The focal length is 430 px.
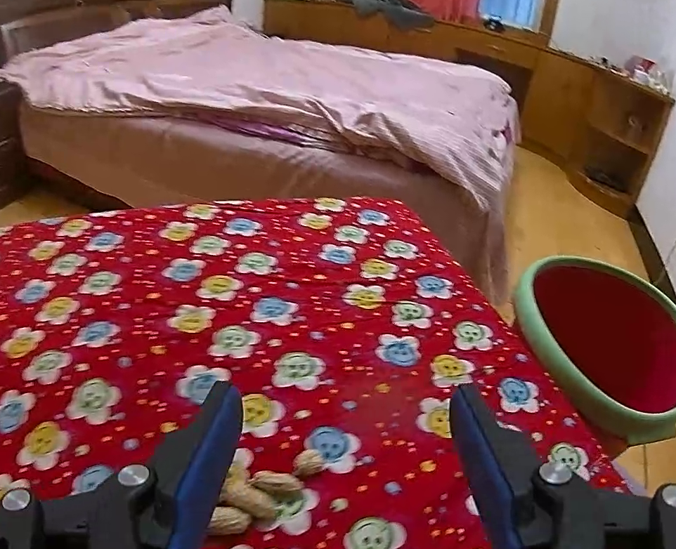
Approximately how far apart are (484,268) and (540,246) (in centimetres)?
97.2

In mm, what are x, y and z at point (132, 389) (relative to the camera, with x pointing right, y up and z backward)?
(-153, -85, -287)

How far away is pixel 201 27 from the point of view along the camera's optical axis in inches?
89.27

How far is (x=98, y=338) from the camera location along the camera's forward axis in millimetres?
322

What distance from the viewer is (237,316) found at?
36.5cm

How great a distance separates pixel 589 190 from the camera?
231.9cm

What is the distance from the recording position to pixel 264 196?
1.086 meters

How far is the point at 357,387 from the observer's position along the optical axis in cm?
31.8

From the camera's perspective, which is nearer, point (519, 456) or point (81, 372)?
point (519, 456)

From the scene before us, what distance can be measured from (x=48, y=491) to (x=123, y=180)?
50.36 inches

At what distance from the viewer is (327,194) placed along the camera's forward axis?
40.18 inches

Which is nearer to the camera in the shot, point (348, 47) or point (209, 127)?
point (209, 127)

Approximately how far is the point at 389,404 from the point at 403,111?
86.3 centimetres

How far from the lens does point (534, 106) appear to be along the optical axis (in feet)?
8.945

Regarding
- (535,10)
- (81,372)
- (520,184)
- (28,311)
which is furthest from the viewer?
(535,10)

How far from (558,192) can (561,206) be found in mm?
226

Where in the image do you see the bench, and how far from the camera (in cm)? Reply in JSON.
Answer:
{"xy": [146, 307], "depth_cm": 36.1}

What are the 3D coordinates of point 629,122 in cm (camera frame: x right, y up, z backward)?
(180.6, 95.8, -212.5)
